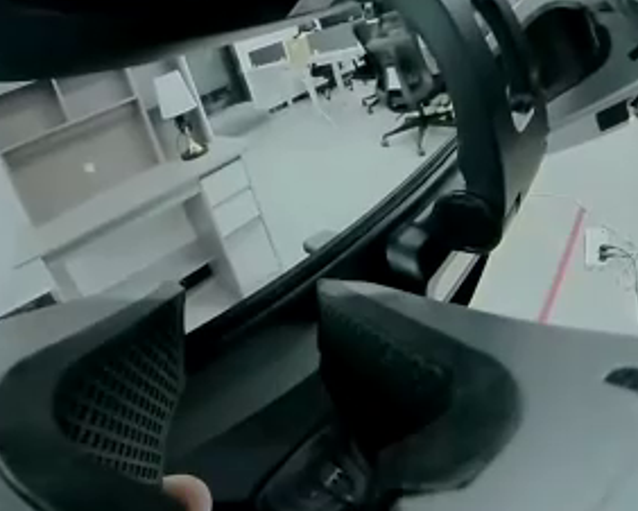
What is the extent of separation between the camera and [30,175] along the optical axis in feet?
3.60

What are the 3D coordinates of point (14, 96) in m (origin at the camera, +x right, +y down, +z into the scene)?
(-1.190, -0.527, 0.913)

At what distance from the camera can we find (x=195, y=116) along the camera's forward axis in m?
1.40

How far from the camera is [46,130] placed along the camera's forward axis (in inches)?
41.56

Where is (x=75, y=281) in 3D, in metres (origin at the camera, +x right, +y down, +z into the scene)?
(-1.053, 0.187, 1.350)

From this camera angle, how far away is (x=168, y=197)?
3.809ft

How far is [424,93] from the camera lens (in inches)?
85.75

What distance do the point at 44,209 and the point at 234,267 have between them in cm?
86.9

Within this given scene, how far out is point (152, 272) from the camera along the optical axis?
1555mm

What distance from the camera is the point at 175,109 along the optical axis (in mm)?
1227

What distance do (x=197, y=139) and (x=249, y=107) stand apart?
359.6 cm

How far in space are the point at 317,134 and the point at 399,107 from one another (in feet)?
3.91

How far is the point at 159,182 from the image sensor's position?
48.89 inches

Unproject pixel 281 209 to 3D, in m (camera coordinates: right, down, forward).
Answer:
(-0.248, -0.305, 2.316)

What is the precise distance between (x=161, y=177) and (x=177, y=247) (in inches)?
18.01

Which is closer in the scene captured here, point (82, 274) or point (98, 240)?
point (98, 240)

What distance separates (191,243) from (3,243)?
861 millimetres

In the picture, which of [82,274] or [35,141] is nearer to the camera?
[35,141]

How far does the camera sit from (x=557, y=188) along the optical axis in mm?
1722

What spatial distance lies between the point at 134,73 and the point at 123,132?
275mm
